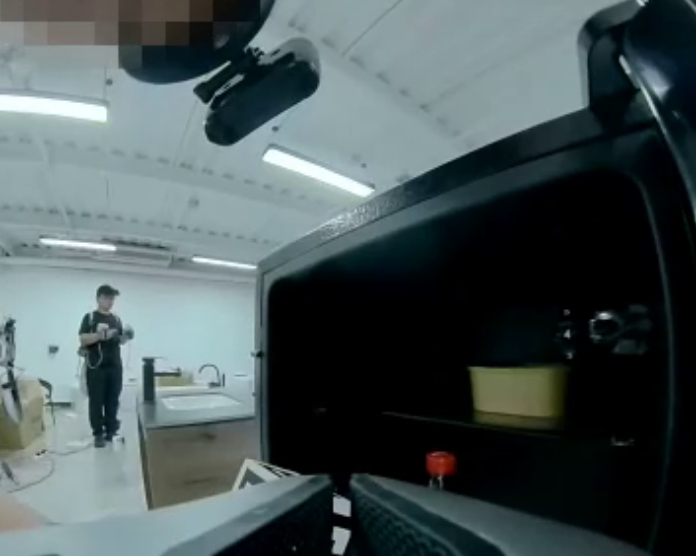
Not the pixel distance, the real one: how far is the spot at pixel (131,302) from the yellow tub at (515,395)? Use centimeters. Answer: around 550.4 centimeters
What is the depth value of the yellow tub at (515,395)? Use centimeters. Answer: around 23.5 centimeters
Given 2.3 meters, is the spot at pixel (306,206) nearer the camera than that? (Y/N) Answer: N
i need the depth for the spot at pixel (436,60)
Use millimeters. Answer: around 1836 millimeters
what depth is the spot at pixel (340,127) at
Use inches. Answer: around 99.2 inches
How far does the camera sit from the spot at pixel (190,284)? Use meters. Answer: around 4.790 meters
